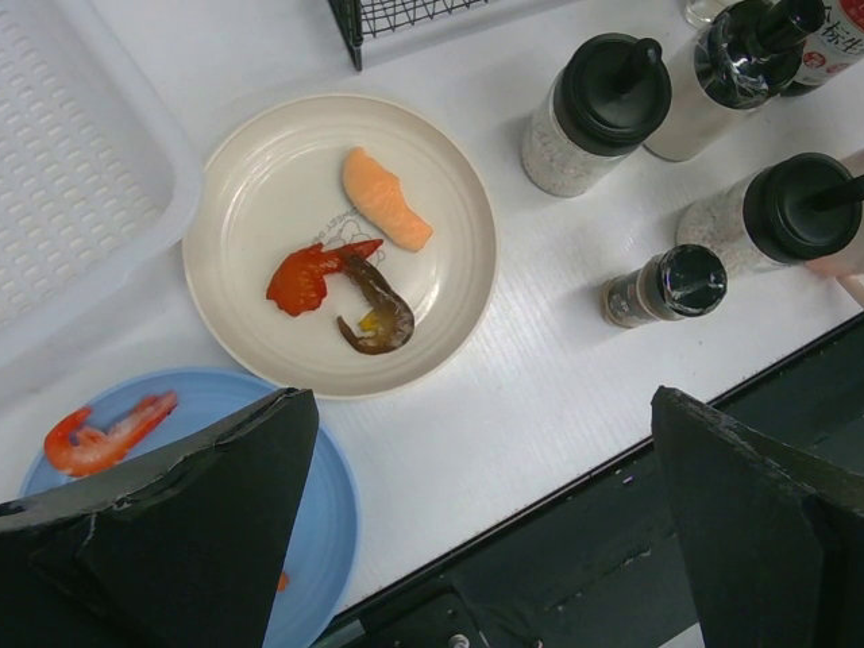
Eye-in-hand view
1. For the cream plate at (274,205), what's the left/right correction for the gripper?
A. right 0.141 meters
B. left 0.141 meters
B
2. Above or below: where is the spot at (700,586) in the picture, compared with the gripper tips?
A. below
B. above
A
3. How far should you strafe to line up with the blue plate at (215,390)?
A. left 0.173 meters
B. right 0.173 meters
A
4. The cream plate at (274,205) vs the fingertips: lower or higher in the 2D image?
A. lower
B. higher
B
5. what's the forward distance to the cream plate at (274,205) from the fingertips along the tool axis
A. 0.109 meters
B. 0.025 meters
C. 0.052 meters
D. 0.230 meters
D
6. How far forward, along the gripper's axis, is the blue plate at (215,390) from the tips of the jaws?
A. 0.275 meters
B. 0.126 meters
B
